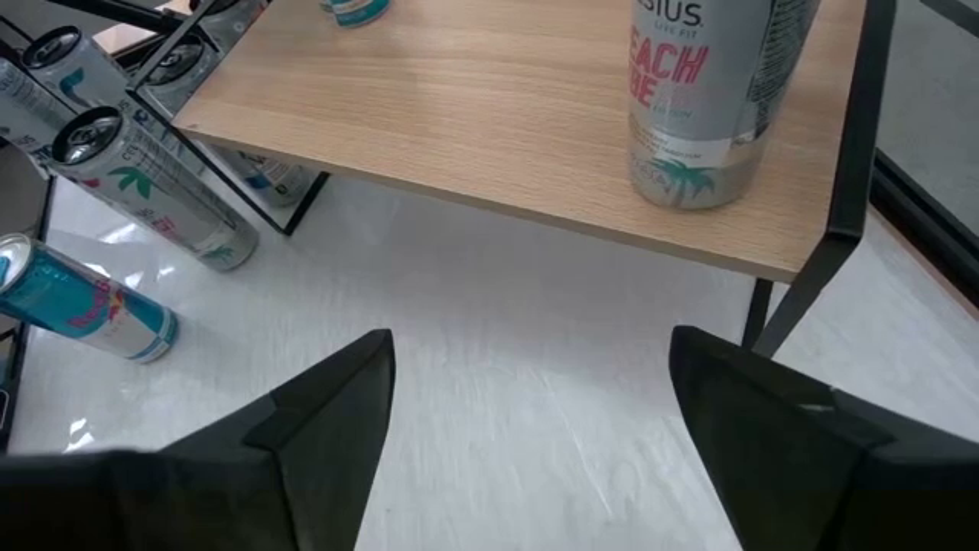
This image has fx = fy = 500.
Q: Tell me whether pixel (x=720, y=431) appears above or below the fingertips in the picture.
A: Below.
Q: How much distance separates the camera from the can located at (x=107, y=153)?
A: 339 millimeters.
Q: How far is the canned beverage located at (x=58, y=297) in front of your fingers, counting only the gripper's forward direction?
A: 222 millimeters.
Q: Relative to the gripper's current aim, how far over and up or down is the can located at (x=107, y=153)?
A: 273 millimeters left and 14 millimeters up.
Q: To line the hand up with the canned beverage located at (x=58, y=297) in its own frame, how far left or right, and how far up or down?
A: 313 millimeters left and 82 millimeters down.
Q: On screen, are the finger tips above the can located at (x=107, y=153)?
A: No.
